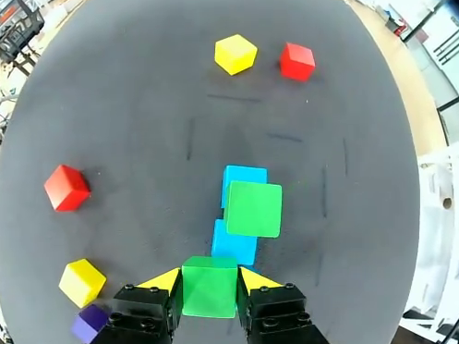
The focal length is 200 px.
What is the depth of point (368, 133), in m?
0.171
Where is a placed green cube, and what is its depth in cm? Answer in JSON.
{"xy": [254, 210], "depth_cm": 10.4}
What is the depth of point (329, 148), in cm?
16.7
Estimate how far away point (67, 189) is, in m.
0.128
